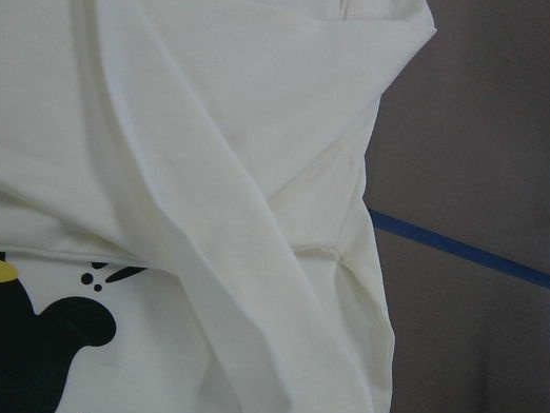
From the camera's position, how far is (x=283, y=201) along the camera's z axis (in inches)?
10.52

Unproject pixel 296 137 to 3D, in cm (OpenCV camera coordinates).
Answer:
(1.2, -3.9, 27.6)

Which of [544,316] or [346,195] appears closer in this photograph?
[346,195]

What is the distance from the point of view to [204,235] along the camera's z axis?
0.238 metres

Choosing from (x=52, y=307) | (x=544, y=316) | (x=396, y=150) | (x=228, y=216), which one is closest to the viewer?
(x=52, y=307)

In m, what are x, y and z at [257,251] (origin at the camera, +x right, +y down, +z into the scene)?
(-0.009, 0.023, 0.246)

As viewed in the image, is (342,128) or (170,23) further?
(342,128)

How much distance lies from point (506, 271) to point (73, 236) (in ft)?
0.947

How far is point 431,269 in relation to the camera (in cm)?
31.7

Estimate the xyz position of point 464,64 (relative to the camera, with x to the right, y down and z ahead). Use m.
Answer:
(0.143, -0.107, 0.372)

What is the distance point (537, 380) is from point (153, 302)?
0.918 ft

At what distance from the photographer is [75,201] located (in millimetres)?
215

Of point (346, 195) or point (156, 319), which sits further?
point (346, 195)

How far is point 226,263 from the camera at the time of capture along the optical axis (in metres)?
0.239

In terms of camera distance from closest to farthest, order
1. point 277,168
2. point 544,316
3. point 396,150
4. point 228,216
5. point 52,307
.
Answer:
point 52,307 → point 228,216 → point 277,168 → point 396,150 → point 544,316

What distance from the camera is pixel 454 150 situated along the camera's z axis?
349mm

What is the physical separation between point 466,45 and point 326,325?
0.252 meters

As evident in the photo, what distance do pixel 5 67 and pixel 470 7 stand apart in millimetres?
334

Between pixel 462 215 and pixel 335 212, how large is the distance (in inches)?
4.42

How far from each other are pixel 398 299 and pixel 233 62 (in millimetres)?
171

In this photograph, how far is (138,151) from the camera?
0.231m

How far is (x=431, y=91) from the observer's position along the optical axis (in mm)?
350

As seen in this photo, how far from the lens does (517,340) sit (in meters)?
0.340
